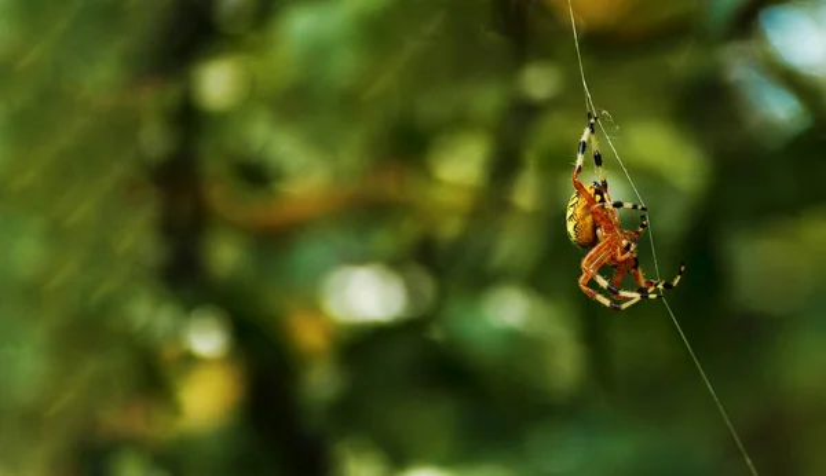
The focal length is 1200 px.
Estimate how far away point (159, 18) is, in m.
0.25
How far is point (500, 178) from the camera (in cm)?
23.2
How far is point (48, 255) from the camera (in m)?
0.26
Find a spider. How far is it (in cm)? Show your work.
Position in the image: (607, 235)
Edges: (588, 112), (629, 306)
Apparent size = sqrt((629 - 588)^2 + (306 - 112)^2) = 198 px
Physical size ≈ 3.2 cm
Depth = focal length * physical size / apparent size = 1200 * 3.2 / 198 = 19.4 cm
